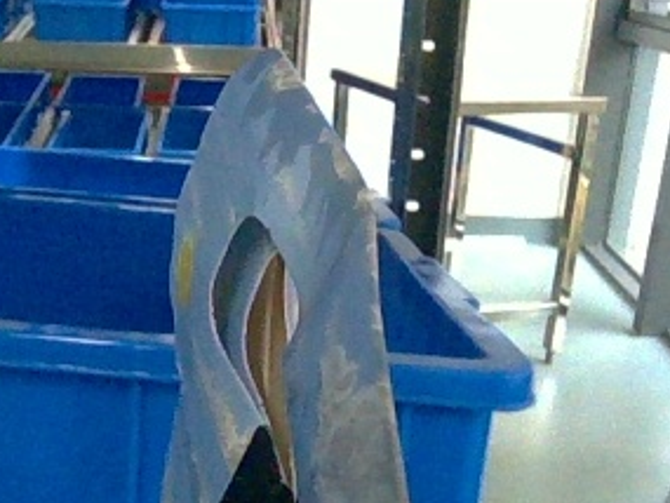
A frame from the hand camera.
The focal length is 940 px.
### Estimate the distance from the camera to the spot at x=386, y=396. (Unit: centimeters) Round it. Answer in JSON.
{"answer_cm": 8}

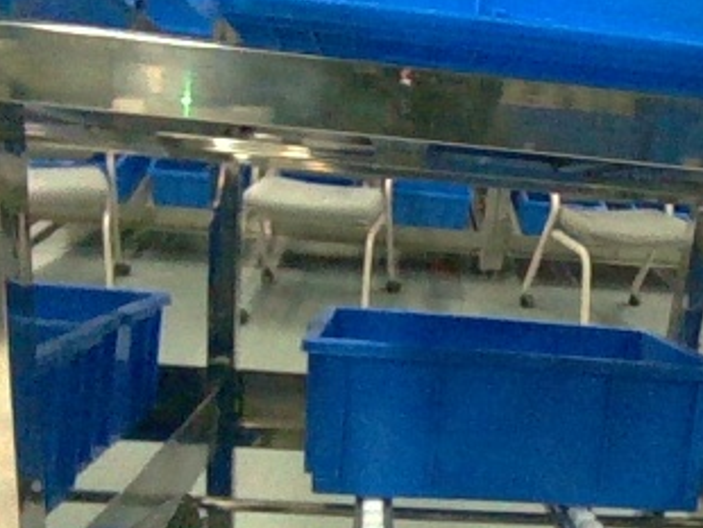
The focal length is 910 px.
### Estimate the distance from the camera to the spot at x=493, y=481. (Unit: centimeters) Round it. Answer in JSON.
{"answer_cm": 99}

